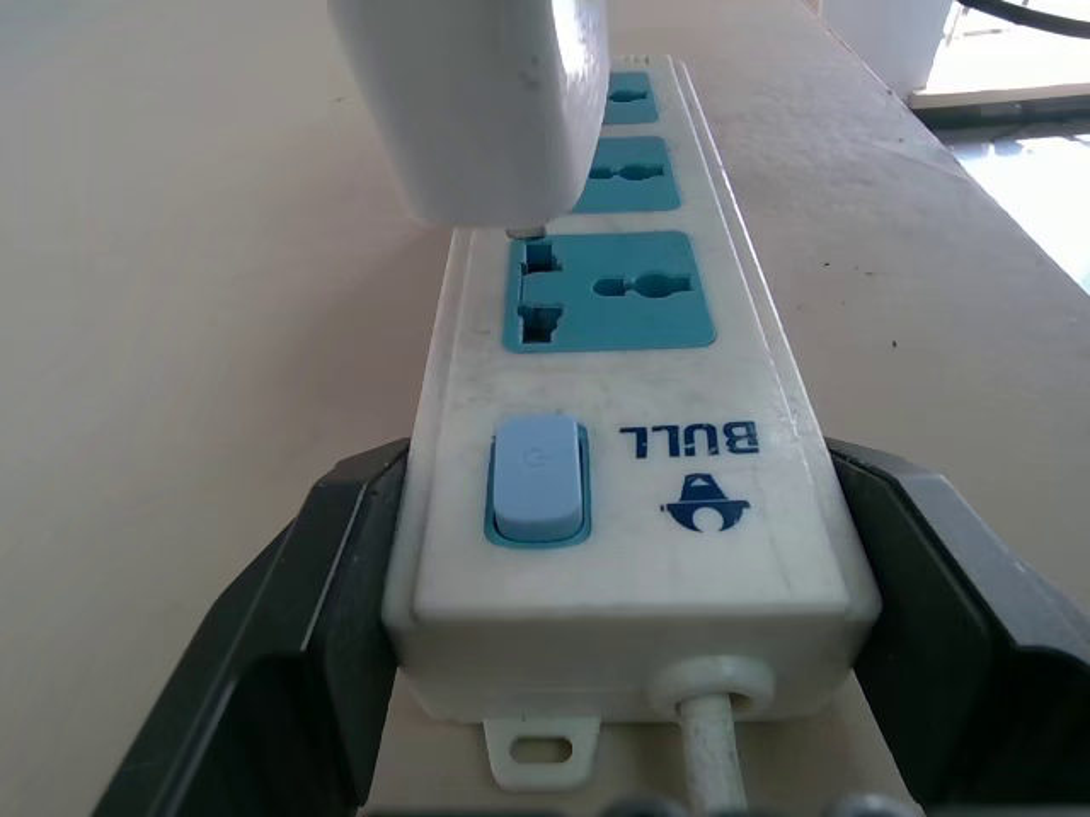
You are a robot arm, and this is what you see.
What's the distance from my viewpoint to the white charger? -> Approximately 2.8in
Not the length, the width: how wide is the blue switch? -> Approximately 0.4in
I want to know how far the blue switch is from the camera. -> Approximately 3.3in
